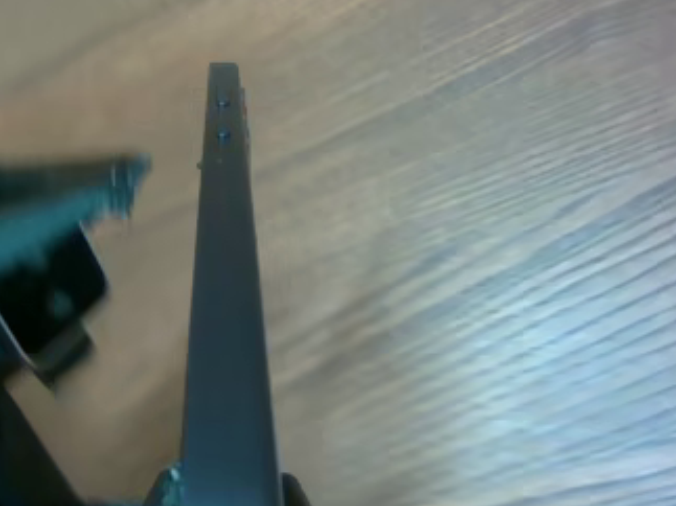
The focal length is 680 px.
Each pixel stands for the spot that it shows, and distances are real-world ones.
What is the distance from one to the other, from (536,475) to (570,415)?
0.03 m

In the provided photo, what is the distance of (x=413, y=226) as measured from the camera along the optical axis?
1.242 ft

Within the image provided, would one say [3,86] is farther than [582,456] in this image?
Yes

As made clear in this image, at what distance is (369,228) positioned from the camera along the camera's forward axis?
0.38m

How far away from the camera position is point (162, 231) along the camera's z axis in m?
0.42

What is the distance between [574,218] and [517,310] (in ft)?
0.18

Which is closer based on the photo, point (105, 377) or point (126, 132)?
point (105, 377)

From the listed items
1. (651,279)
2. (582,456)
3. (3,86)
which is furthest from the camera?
(3,86)

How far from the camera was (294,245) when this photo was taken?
15.43 inches

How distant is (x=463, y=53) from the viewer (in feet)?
1.34

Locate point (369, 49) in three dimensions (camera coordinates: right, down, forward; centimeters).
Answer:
(1.8, -12.6, 42.6)

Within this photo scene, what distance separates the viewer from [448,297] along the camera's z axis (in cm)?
36.0

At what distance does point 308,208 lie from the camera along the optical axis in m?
0.40

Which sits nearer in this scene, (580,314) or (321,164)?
(580,314)

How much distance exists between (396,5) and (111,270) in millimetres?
245

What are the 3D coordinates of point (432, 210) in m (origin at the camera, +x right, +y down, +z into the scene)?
(0.050, -0.023, 0.379)

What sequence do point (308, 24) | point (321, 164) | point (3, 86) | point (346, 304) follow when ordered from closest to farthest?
1. point (346, 304)
2. point (321, 164)
3. point (308, 24)
4. point (3, 86)

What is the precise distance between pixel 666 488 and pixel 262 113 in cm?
29.3

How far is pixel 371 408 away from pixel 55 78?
34.0 centimetres

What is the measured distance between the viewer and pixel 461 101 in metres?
0.40

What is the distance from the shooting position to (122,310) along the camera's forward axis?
0.41 meters

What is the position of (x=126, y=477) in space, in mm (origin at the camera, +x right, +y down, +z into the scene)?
(-118, 126, 366)

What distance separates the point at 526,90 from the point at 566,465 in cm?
19.8
